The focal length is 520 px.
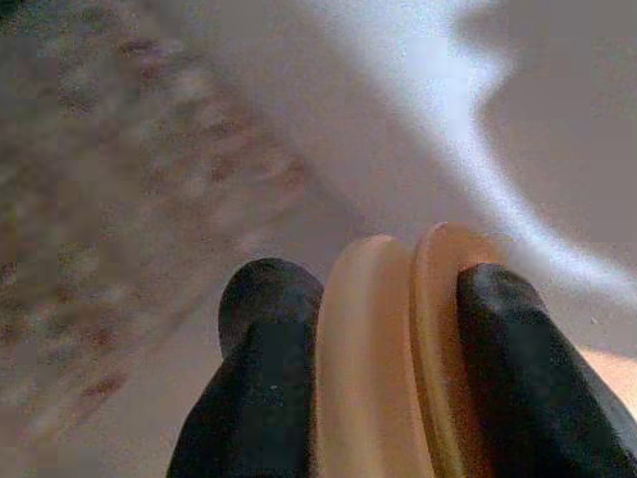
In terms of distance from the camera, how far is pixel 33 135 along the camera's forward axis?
0.755 m

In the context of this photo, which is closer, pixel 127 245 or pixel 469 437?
pixel 469 437

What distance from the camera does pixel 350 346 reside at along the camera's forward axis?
7.3cm

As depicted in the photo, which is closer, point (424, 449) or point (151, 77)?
point (424, 449)

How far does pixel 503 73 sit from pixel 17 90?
31.38 inches

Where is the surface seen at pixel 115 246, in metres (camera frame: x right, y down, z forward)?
(-0.273, 0.011, 0.719)

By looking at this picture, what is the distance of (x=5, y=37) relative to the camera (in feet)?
2.532

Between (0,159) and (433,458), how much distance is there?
841 millimetres

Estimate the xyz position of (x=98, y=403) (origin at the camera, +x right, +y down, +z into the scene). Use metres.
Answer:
(-0.300, 0.224, 0.713)

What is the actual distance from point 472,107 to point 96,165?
667 mm

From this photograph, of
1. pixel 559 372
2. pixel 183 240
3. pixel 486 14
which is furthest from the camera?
pixel 183 240

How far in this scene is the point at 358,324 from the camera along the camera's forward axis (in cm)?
7.6

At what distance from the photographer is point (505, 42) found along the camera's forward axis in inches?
5.36

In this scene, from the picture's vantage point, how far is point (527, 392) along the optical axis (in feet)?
0.190

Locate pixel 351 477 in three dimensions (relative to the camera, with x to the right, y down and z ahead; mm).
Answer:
(4, 29, 61)

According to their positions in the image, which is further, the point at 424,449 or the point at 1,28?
the point at 1,28

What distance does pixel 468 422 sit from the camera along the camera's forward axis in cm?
6.5

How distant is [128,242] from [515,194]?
0.617 meters

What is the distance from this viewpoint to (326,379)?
7.0 cm

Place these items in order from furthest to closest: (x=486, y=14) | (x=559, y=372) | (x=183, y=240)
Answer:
(x=183, y=240), (x=486, y=14), (x=559, y=372)

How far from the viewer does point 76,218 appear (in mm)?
730

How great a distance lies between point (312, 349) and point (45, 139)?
0.795 meters
